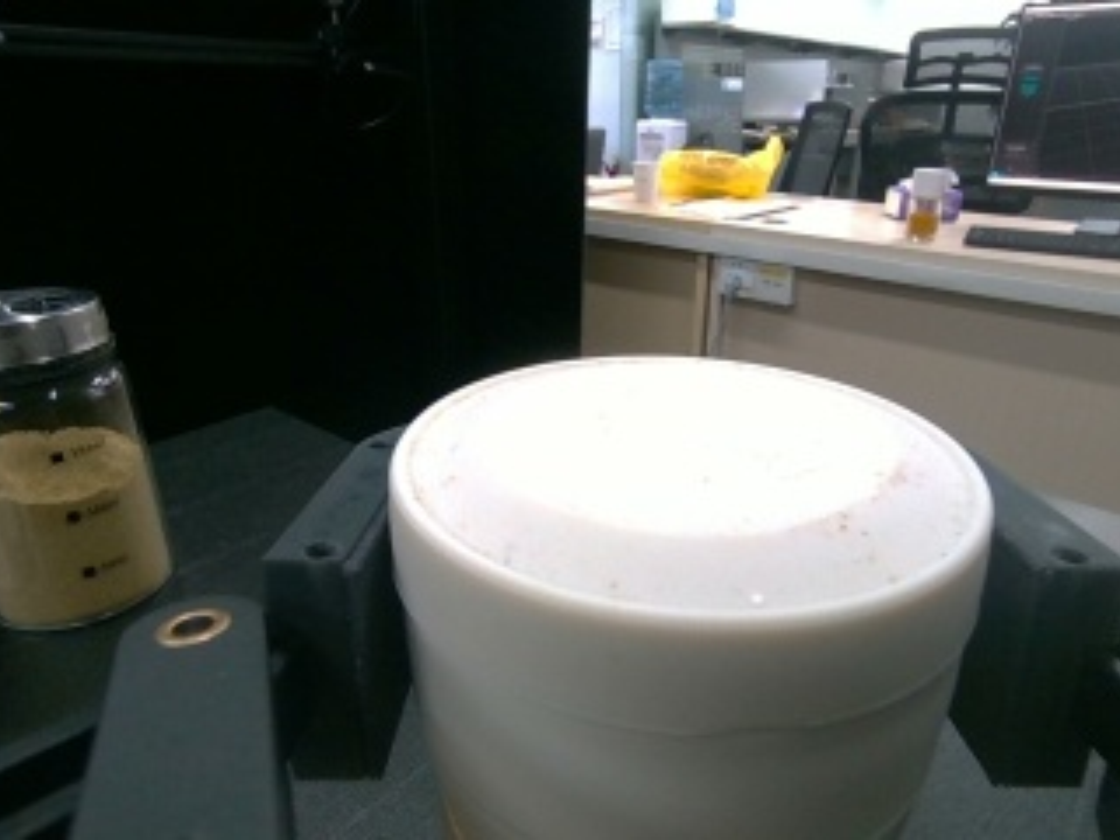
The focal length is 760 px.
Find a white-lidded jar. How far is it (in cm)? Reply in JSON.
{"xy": [694, 579], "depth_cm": 6.2}
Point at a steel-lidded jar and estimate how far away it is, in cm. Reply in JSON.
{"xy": [36, 460], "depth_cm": 22.7}
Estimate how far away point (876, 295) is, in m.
1.361
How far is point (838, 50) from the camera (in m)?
4.040
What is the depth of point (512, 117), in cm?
136.5
